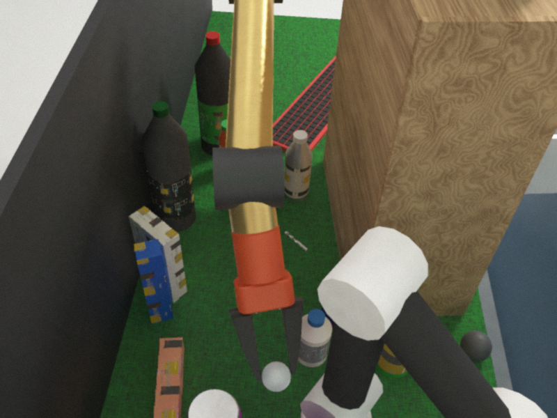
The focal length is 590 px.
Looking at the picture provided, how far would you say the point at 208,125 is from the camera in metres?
1.385

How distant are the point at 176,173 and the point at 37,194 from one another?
0.479 meters

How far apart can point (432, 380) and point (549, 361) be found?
1.098 m

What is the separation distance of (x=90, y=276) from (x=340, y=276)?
43.9cm

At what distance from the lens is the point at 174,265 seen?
3.585 feet

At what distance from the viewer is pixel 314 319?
3.305 feet

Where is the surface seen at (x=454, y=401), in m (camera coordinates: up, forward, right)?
(-0.227, 0.693, 0.208)

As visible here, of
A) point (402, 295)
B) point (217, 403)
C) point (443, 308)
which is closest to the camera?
point (402, 295)

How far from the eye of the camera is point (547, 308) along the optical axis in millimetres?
1643

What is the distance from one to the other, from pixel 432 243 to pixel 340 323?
1.162ft

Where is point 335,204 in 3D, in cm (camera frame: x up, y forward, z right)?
(1.0, 128.4, 12.5)

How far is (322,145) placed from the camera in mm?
1497

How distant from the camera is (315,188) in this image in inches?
54.84

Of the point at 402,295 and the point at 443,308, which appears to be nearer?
the point at 402,295

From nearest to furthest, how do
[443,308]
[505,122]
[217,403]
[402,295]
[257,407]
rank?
[402,295] → [505,122] → [217,403] → [257,407] → [443,308]

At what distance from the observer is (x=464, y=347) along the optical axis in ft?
3.547

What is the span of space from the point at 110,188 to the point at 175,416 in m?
0.391

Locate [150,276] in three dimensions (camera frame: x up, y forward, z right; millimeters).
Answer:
(-119, 1027, -223)

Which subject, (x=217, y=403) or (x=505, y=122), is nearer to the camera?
(x=505, y=122)

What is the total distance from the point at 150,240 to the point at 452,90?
0.585 metres

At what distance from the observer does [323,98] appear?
1604 mm

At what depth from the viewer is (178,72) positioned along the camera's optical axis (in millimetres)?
1455
